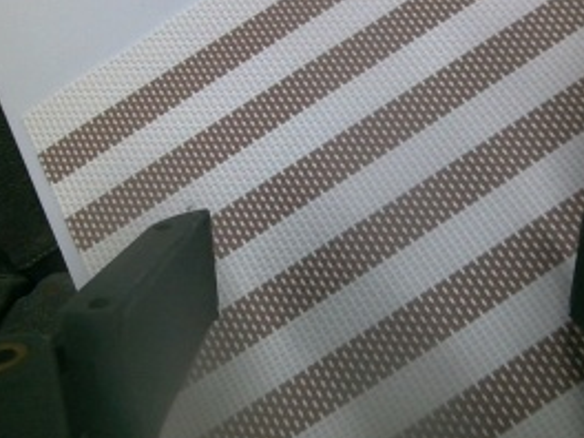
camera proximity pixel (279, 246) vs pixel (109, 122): Pixel (279, 246).
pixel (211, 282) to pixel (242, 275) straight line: 0.5 inches.
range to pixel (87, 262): 5.4 inches.
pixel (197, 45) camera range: 5.6 inches.
